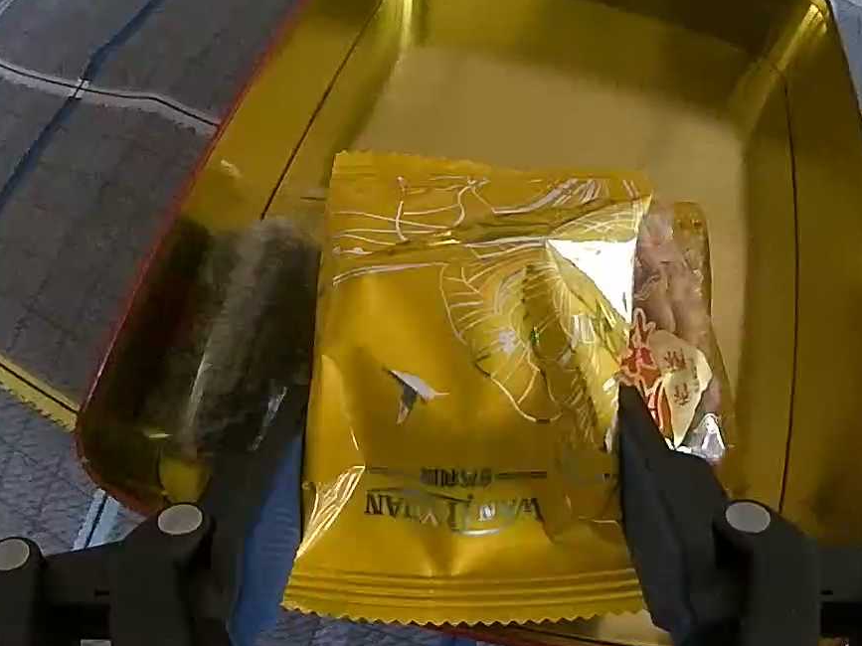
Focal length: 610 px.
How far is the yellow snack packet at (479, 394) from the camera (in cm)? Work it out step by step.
True size ≈ 5.3 cm
Edges: (313, 382), (616, 405)
Apparent size = √((616 − 313)² + (405 − 382)²) = 304 px
Distance from the camera = focal length × true size / apparent size = 610 × 5.3 / 304 = 10.6 cm
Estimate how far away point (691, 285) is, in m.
0.14
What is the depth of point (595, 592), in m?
0.09
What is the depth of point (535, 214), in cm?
12.5
